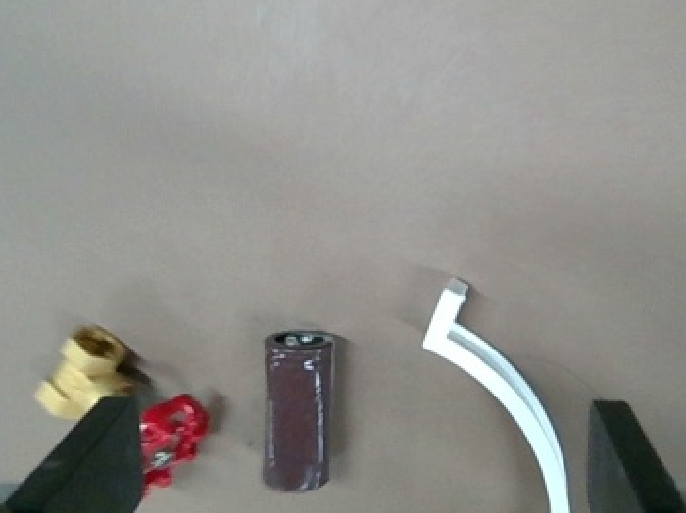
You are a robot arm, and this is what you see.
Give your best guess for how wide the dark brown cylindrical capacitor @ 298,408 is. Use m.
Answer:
Close to 0.026 m.
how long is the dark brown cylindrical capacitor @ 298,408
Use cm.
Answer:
Roughly 6.3 cm.
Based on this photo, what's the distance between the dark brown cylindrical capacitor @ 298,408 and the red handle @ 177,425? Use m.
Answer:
About 0.053 m, straight-line.
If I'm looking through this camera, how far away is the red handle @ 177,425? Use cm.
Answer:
Looks like 31.5 cm.
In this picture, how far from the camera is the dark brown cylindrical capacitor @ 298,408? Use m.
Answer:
It's about 0.307 m away.
